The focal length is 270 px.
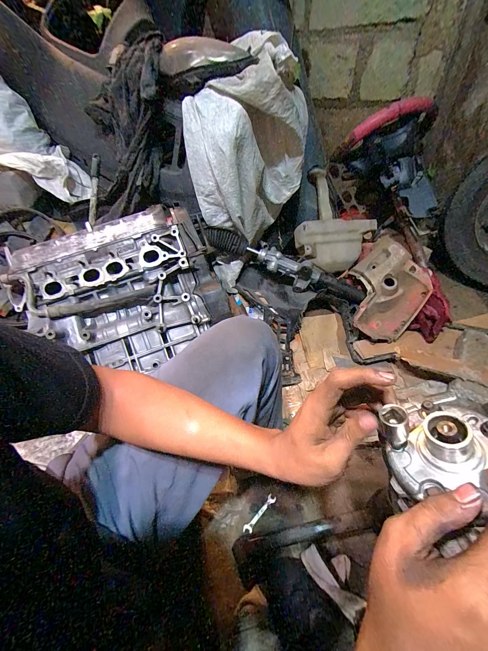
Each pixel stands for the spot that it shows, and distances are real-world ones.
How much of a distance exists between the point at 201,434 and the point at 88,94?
116.8 centimetres

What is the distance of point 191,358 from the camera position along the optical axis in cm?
39.9

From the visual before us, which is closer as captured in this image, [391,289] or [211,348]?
[211,348]

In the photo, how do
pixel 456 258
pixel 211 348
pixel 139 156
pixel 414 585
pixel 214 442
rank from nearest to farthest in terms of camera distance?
pixel 414 585
pixel 214 442
pixel 211 348
pixel 139 156
pixel 456 258

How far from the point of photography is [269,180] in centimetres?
89.9

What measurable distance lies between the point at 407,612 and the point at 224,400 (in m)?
0.254

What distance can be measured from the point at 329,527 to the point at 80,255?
2.858ft

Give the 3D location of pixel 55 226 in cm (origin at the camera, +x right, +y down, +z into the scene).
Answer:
(-73.1, -38.3, 104.1)

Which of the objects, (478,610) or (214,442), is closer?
(478,610)

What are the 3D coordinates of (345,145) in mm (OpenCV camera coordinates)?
(351, -627, 934)

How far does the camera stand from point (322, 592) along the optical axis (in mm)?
505

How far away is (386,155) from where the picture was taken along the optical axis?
925mm

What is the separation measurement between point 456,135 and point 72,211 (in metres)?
1.530

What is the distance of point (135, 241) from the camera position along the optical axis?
719 millimetres

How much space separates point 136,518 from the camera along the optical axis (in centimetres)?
38.0

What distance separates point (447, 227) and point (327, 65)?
0.798 meters

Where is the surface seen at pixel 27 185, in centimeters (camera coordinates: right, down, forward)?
(-80.6, -52.4, 100.4)

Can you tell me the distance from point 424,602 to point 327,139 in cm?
152.3

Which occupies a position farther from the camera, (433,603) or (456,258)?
(456,258)

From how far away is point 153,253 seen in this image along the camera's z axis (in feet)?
2.371

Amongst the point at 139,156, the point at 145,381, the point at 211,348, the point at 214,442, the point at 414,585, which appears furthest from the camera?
the point at 139,156

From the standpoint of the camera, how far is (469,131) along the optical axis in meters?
1.038

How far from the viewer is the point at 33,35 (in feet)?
2.925
